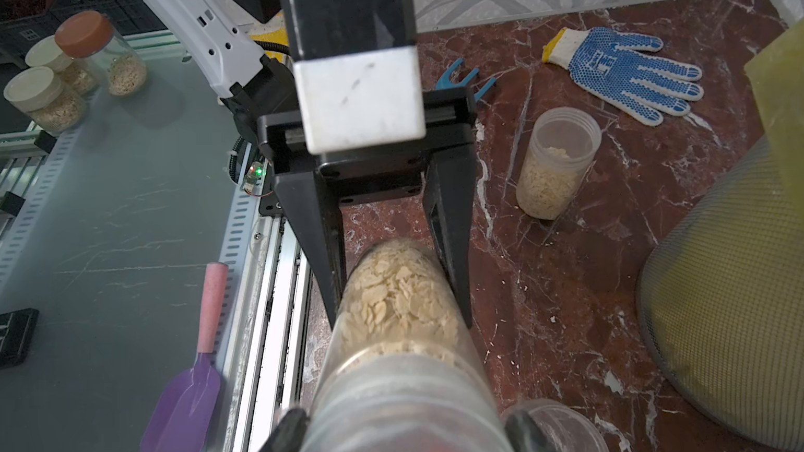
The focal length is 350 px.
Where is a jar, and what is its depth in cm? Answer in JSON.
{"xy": [87, 36], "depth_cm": 57.7}
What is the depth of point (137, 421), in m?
0.410
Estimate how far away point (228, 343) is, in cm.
43.6
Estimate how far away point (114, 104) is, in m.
0.659
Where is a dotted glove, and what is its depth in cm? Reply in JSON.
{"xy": [640, 82], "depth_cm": 51.3}
